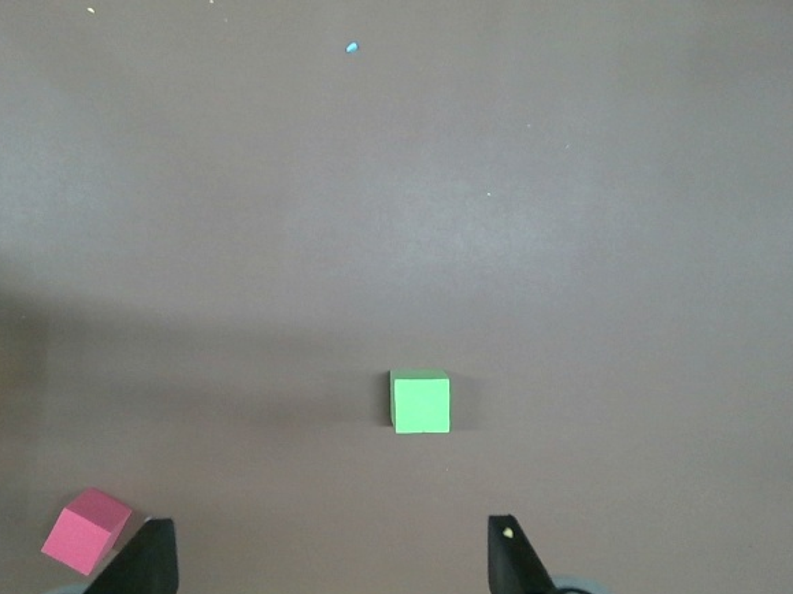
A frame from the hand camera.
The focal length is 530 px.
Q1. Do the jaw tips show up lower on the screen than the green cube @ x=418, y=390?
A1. Yes.

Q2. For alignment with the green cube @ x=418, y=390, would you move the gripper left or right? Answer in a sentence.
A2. To bring the tool in line with the green cube @ x=418, y=390, nudge it right.

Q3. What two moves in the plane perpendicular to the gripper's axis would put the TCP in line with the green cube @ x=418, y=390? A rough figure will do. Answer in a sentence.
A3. In gripper coordinates, pointing the fingers straight at the green cube @ x=418, y=390 calls for a shift of 7 cm to the right and 5 cm down.

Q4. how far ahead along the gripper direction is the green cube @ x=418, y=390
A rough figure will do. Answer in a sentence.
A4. Along the tool axis, the green cube @ x=418, y=390 sits beyond the tool tip by 40 cm.

